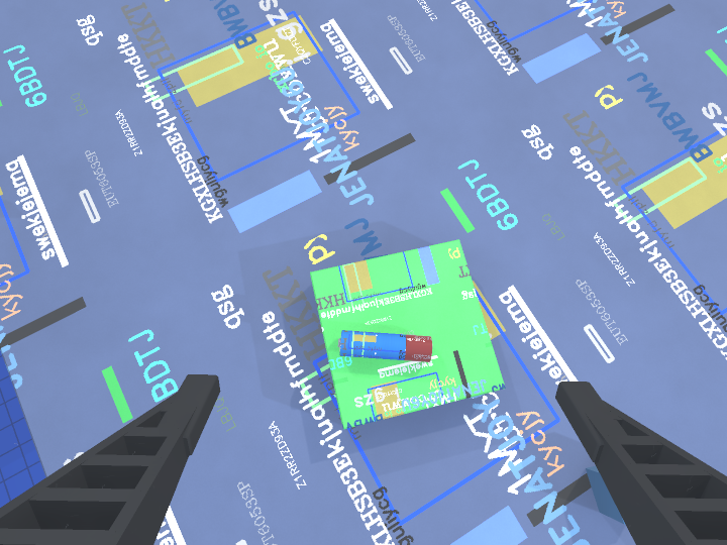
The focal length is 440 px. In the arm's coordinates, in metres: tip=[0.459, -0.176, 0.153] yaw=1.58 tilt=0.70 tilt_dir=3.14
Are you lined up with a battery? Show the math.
Battery: pixel (386, 346)
Going straight down, the gripper lands at: (373, 388)
Gap right in the picture ≈ 0.006 m
Gap up in the picture ≈ 0.022 m
Picture right, in the arm's axes = (cos(yaw), sin(yaw)) = (cos(1.58), sin(1.58)) = (-0.009, 1.000)
Picture up, in the arm's axes = (-sin(yaw), cos(yaw)) = (-1.000, -0.009)
Move = gap right × picture right + gap up × picture up = 0.006 × (-0.009, 1.000) + 0.022 × (-1.000, -0.009) = (-0.022, 0.006) m
New position = tip + move = (0.459, -0.176) + (-0.022, 0.006) = (0.437, -0.170) m
Distance to move = √((-0.022)² + 0.006²) = 0.023 m
Lined up (within 0.02 m)? 0.023 ≥ 0.02, so no
